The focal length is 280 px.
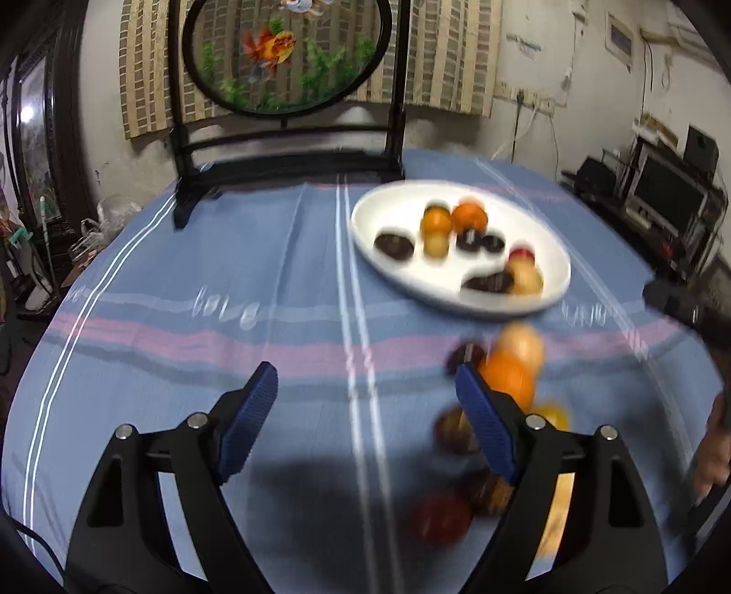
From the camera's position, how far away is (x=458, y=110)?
816 mm

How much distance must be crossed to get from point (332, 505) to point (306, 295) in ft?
0.57

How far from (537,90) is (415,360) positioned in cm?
131.5

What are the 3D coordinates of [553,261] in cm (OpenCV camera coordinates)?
(22.2, -3.3, 27.8)

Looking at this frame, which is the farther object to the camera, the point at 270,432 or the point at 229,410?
the point at 270,432

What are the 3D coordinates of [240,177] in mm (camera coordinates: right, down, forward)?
(-199, -178, 391)

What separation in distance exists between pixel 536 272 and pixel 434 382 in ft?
0.48

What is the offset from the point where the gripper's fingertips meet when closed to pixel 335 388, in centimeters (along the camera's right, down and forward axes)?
(-2.0, 3.3, 5.4)

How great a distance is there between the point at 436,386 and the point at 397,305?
0.271ft

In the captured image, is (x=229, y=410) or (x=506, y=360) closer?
(x=229, y=410)

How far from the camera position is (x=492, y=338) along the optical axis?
0.726 ft

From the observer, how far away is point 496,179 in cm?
47.5

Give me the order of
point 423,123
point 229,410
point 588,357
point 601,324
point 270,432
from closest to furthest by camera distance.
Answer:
point 229,410 → point 270,432 → point 588,357 → point 601,324 → point 423,123

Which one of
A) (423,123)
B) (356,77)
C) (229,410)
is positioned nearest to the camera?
(229,410)

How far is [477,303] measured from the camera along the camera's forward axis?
20.3 centimetres

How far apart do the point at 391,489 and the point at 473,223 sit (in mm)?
281

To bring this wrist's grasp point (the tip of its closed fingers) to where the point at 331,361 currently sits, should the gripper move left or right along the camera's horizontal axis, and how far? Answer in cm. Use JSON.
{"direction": "left", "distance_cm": 2.5}

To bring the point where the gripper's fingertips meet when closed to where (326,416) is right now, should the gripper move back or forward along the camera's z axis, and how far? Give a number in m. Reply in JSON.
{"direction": "forward", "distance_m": 0.038}

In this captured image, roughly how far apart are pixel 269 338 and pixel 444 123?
1.08 m

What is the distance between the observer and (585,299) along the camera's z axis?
254mm

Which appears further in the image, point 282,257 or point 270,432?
point 282,257

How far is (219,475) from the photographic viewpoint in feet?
0.18

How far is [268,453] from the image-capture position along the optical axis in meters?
0.14

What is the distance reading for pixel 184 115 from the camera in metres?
0.76

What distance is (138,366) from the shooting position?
0.17 metres

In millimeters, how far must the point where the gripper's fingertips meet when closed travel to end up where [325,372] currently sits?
73

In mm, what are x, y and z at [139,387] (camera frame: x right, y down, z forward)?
(-176, 76, 156)
